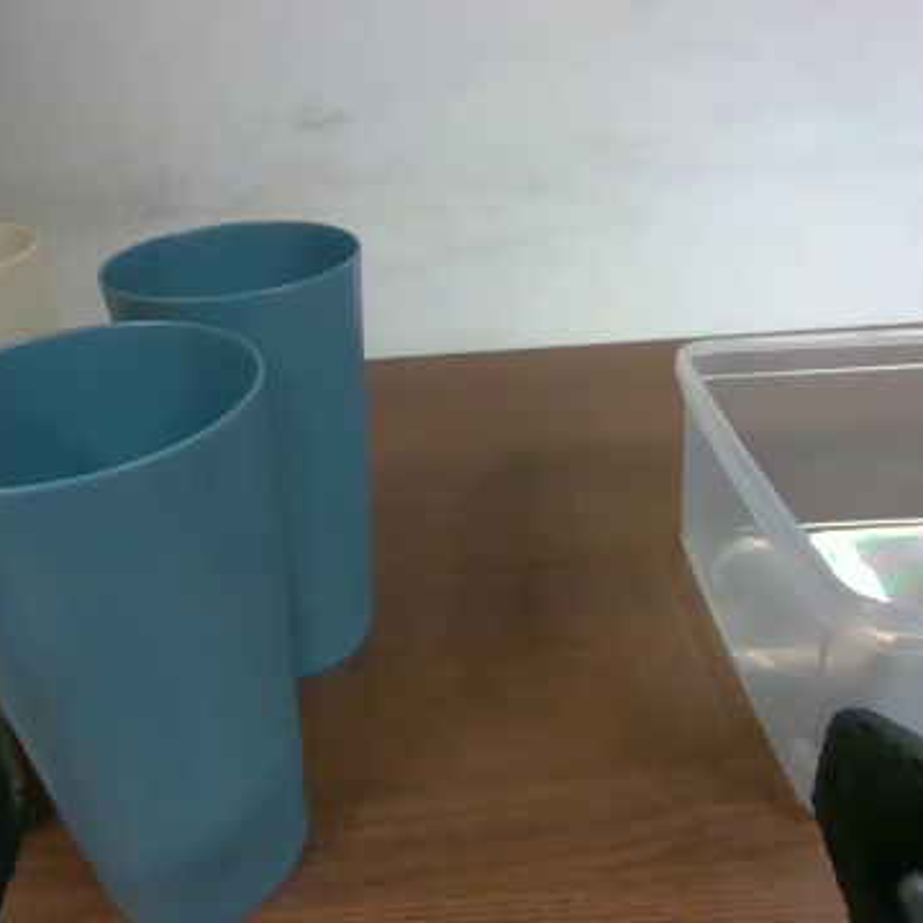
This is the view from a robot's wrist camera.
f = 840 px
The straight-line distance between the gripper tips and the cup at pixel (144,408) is 19 cm.
